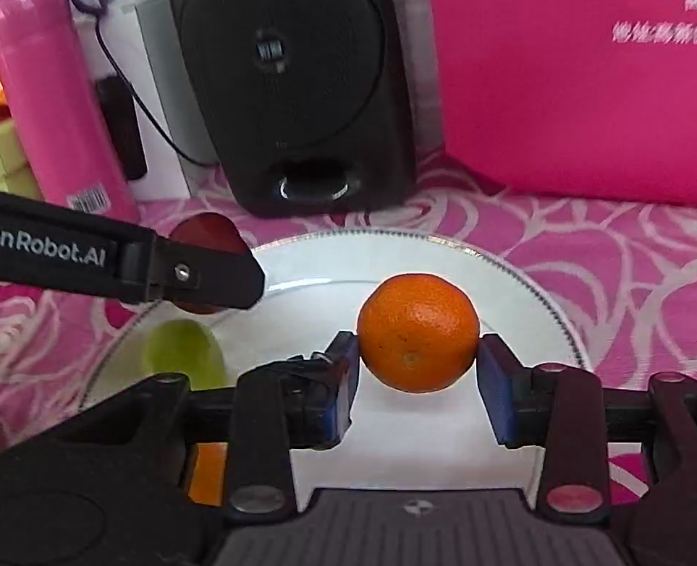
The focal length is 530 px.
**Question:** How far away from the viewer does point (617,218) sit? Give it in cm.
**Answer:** approx. 25.8 cm

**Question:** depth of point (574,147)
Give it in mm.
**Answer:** approx. 254 mm

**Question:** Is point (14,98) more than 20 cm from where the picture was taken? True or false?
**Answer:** true

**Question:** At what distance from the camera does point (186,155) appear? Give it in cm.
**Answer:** approx. 37.2 cm

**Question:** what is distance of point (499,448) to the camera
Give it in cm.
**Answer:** approx. 18.3 cm

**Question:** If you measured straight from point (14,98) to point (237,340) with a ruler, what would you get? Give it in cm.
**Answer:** approx. 22.6 cm

